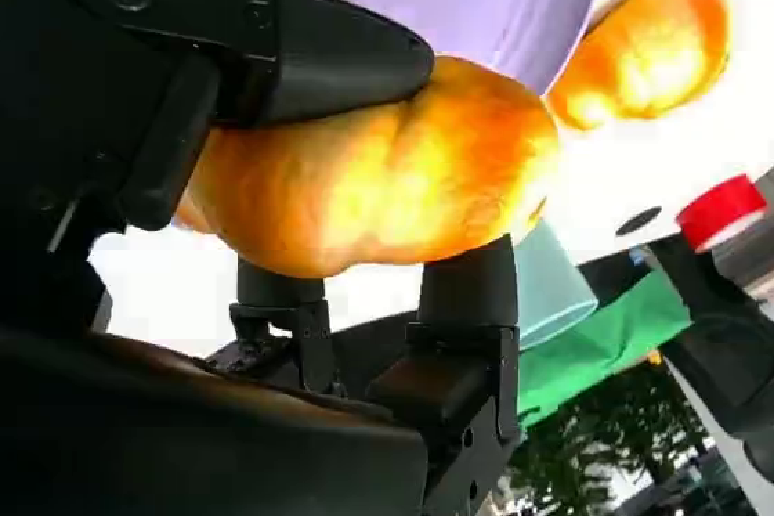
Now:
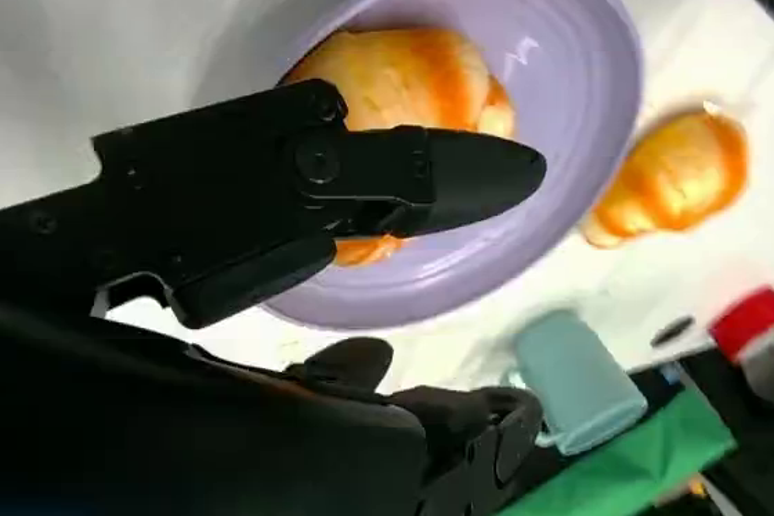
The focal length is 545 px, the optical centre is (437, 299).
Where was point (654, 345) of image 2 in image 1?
[621, 234]
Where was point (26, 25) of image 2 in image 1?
out of view
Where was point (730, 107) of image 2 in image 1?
out of view
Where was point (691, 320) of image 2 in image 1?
[660, 210]
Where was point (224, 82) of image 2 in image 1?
out of view
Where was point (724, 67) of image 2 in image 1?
out of view
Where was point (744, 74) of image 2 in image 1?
out of view
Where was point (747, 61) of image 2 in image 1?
out of view
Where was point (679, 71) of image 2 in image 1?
out of view
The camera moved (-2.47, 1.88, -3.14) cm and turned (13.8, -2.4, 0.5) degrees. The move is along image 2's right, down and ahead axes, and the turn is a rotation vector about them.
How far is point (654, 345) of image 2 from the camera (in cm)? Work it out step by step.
In image 1: (621, 234)
Lens distortion: small
Corrected for the turn = (621, 234) rotated by (-13.8, 2.4, -0.5) degrees = (647, 364)
Parallax in y = 364 - 345 = 19 px
Pixels from centre = 364 - 299 = 65 px
Depth = (focal length * move down - pixels from centre * move ahead) / parallax = (545 * 1.88 - 65 * (-3.14)) / 19 = (1024.6 - (-204.1)) / 19 = 1228.7 / 19 = 64.7 cm
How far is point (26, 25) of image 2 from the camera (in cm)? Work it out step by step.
In image 1: out of view, so can't triangulate
Depth ~ 14.6 cm
